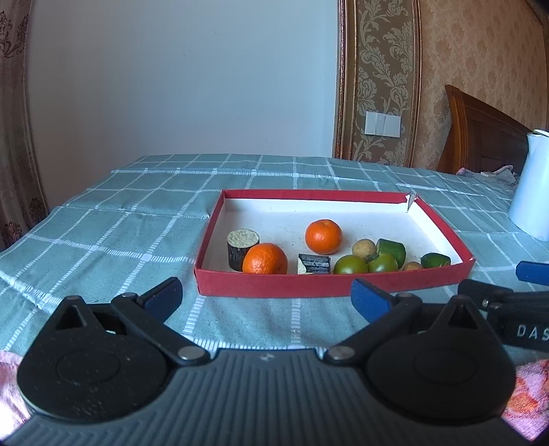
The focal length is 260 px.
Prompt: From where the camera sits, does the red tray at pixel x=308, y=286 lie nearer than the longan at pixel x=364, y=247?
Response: yes

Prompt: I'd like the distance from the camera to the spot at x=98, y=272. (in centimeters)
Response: 24.3

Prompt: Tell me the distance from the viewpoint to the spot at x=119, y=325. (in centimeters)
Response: 8.0

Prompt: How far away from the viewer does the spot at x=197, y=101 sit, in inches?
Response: 30.9

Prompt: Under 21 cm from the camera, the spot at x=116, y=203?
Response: no

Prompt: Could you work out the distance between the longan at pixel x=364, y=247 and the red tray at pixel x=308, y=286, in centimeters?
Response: 8.6

